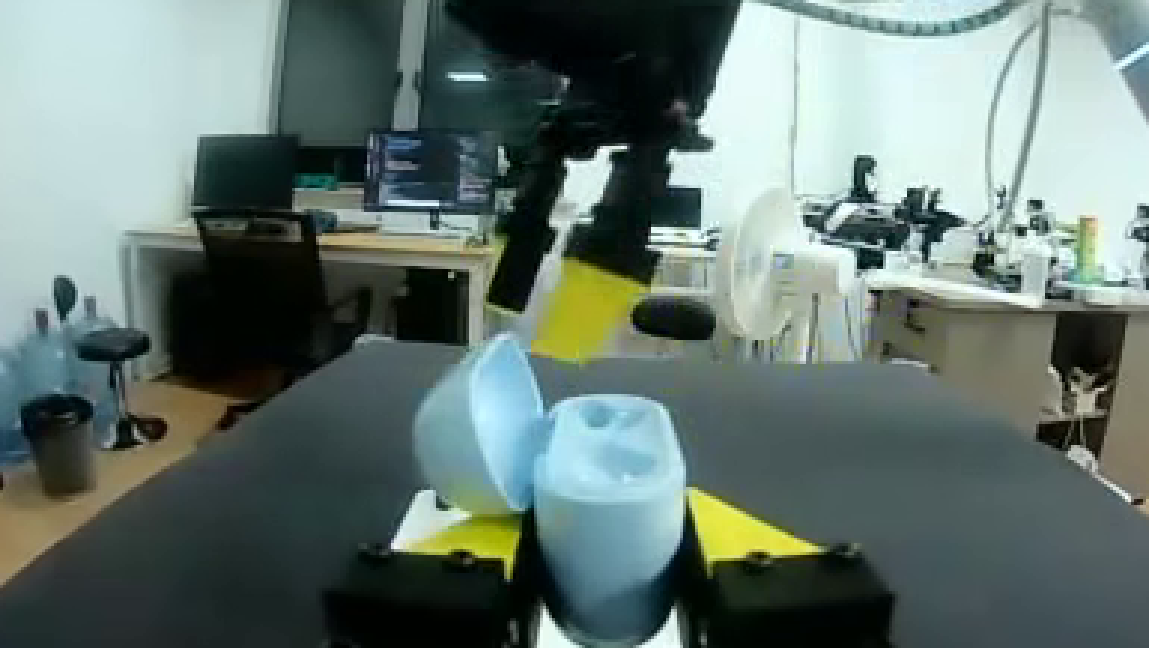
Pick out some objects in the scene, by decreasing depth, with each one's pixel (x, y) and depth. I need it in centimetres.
1. computer monitor: [314, 165]; 293.5 cm
2. computer monitor: [407, 171]; 238.6 cm
3. computer monitor: [234, 171]; 232.8 cm
4. black office chair: [267, 279]; 169.3 cm
5. black stool: [114, 347]; 157.3 cm
6. blue water bottle: [91, 377]; 157.2 cm
7. white fan: [771, 276]; 123.1 cm

